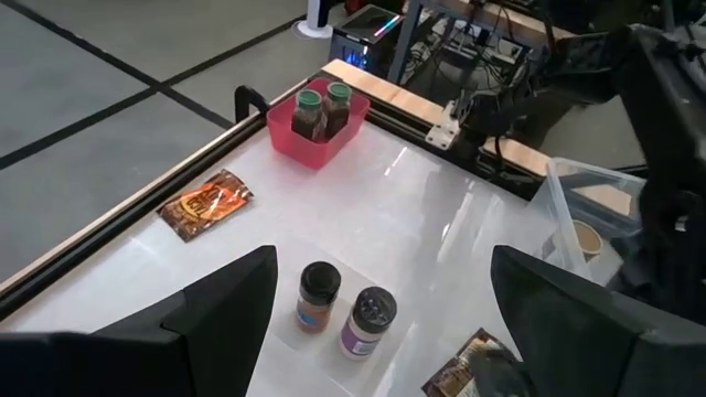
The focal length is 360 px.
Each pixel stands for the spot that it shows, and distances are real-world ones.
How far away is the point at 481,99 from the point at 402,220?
0.270 metres

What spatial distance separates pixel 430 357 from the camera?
0.465m

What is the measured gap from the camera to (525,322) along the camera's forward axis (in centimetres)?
8.9

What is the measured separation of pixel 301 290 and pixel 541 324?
0.335 metres

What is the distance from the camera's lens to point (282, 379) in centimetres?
41.7

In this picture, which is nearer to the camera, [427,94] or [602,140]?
[427,94]

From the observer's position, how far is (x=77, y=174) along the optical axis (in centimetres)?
157.6

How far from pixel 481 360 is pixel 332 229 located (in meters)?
0.320

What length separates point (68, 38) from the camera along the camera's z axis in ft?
7.386

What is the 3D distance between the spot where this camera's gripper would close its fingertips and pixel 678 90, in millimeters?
293

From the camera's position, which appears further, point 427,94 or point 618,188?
point 427,94

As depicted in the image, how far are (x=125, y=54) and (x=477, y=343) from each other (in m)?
2.635

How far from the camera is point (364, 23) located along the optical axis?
1.887 metres

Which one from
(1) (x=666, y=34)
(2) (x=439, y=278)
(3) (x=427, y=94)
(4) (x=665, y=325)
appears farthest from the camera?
(3) (x=427, y=94)

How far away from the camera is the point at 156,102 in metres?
1.995

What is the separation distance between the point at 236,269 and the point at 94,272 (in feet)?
1.599

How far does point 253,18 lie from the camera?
2880 mm

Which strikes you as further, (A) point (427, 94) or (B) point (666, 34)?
(A) point (427, 94)

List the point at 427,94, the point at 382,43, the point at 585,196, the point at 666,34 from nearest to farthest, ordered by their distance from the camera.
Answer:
the point at 666,34 → the point at 585,196 → the point at 382,43 → the point at 427,94

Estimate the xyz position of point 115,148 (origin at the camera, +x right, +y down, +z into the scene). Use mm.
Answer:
(-1161, -258, 1713)

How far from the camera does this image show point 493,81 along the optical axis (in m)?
2.563

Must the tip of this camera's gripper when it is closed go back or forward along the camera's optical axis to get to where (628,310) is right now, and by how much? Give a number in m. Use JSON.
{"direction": "back", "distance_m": 0.043}

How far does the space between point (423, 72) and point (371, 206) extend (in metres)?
1.866

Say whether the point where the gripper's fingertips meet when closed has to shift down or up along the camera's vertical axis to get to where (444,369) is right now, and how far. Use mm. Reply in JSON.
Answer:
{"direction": "down", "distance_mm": 197}

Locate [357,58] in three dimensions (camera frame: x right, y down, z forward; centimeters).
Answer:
(1.4, -73.6, 184.1)

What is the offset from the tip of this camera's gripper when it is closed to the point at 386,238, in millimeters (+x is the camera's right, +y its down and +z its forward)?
(41, 41, 471)

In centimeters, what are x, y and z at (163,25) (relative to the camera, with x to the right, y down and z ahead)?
(-138.2, -126.9, 255.4)
